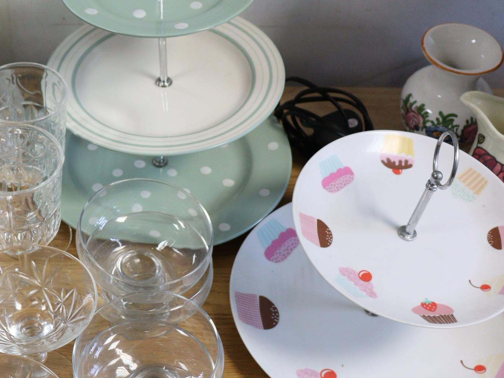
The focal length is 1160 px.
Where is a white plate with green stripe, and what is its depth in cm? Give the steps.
Pixel: (175, 112)
Endpoints: (70, 92), (283, 81)
Size in pixels = √((283 - 70)² + (92 - 81)²) = 213 px
Actual size ≈ 19.3 cm
Distance from the camera = focal length × actual size / size in pixels = 1160 × 19.3 / 213 = 105.1 cm
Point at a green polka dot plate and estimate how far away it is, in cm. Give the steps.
Pixel: (200, 175)
Endpoints: (63, 175), (288, 177)
Size in pixels = √((288 - 63)² + (177 - 175)²) = 225 px
Actual size ≈ 20.8 cm
Distance from the camera = focal length × actual size / size in pixels = 1160 × 20.8 / 225 = 107.2 cm
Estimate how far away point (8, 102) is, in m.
1.05
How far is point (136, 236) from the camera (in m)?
1.00
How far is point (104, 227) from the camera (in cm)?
100.1
